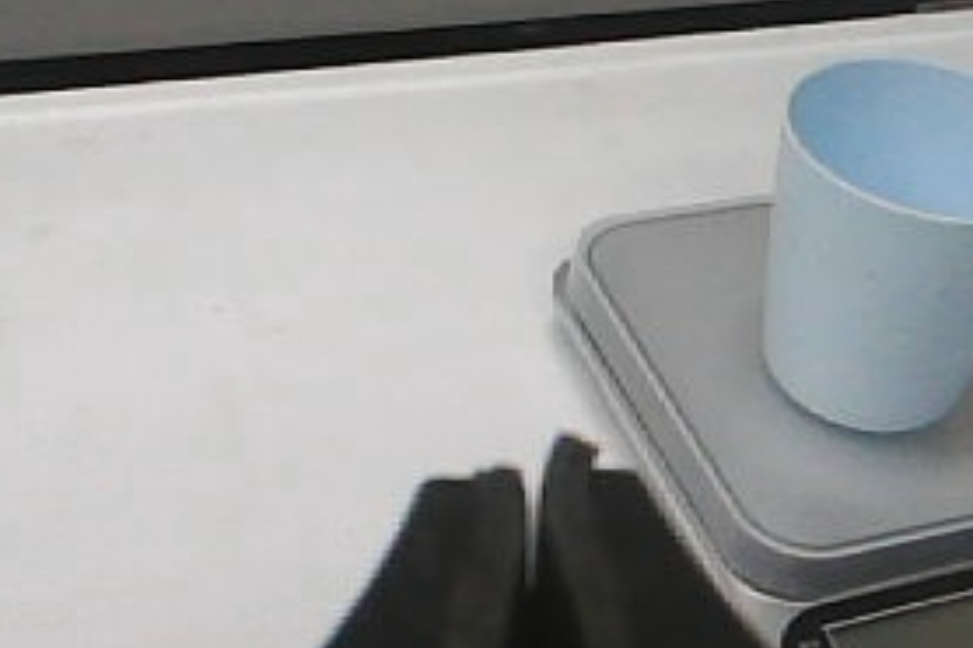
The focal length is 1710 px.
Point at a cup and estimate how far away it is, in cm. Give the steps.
Position in the image: (918, 176)
Endpoints: (881, 429), (941, 66)
Size in the image = √((941 - 881)² + (429 - 66)²) = 368 px
Physical size ≈ 10.0 cm
Depth = focal length · physical size / size in the image = 1710 · 10.0 / 368 = 46.5 cm
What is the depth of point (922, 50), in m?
0.727
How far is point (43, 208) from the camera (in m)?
0.575
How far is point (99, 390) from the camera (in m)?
0.508
